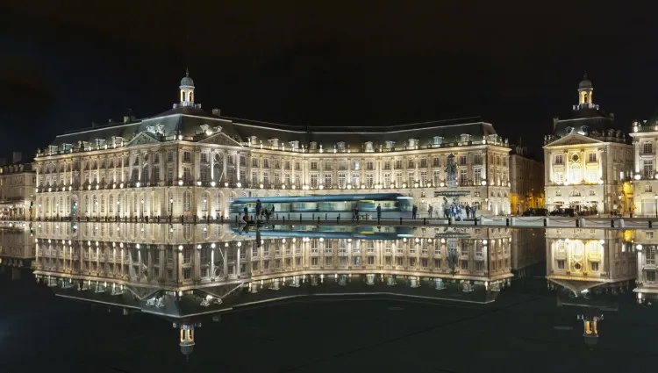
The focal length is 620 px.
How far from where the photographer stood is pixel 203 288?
17.3 meters

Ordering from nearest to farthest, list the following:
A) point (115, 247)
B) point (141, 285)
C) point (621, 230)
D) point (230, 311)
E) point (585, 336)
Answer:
point (585, 336) → point (230, 311) → point (141, 285) → point (115, 247) → point (621, 230)

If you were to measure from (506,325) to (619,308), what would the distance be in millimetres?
3504

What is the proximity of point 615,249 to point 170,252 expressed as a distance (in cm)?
2130

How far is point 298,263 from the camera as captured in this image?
23.8 metres

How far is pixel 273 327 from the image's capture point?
11680 mm

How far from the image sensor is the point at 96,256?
28.3m

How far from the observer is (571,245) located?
32.5 metres

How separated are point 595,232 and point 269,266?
31.2 meters

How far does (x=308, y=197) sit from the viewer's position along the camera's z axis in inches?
3105

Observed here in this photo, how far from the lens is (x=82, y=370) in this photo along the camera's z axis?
8992mm

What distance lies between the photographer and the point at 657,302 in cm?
1463

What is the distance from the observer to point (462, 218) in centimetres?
6819

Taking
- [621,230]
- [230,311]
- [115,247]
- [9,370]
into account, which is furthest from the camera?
[621,230]

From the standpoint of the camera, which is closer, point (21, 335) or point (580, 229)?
point (21, 335)

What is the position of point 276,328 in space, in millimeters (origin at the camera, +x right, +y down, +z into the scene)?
(-976, 2658, 11594)

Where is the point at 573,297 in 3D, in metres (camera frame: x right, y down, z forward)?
(6.05, 2.76, 15.36)

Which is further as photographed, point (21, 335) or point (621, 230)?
point (621, 230)

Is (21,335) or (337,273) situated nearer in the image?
(21,335)

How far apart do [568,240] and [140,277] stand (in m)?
25.6

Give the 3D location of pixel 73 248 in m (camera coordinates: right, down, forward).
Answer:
(-14.09, 3.43, 34.16)

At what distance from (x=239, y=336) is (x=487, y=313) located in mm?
5398

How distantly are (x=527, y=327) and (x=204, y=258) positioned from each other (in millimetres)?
17329
